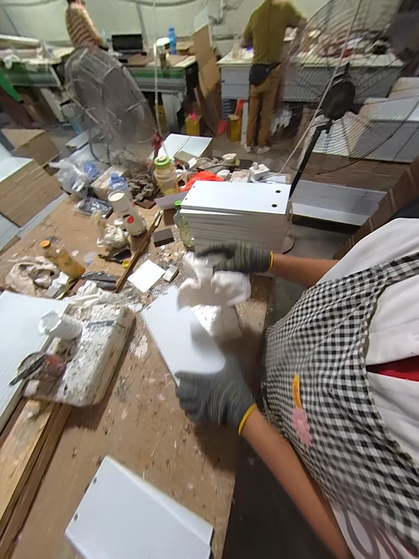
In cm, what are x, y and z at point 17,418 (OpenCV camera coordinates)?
(-52.1, 37.9, 49.0)

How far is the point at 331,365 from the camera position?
8.30 inches

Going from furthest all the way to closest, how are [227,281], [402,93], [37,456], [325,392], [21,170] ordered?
1. [21,170]
2. [402,93]
3. [37,456]
4. [227,281]
5. [325,392]

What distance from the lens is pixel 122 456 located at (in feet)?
1.523

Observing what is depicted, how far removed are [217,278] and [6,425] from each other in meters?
0.697

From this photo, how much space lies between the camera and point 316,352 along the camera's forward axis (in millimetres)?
238

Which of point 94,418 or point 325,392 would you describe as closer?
point 325,392

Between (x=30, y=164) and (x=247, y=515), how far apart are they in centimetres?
297.0

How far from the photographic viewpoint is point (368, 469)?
0.164 m

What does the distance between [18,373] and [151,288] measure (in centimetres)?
42.9

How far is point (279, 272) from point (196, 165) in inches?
37.78

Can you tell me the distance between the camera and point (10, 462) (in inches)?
17.34

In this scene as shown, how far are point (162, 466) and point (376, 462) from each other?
49.3cm

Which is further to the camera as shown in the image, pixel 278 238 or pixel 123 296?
pixel 123 296

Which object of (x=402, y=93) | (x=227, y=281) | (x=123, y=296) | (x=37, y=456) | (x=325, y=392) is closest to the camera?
(x=325, y=392)

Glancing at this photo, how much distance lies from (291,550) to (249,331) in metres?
1.285

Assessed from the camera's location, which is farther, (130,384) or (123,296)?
(123,296)

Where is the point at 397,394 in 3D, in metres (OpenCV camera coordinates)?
(0.158, 0.096, 0.152)

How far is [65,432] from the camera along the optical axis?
519mm

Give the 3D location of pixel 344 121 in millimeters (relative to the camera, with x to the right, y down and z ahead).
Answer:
(953, -1114, 1276)

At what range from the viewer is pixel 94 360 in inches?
20.33

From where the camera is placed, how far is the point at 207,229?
0.590 meters

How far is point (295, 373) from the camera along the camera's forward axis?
27.0 cm
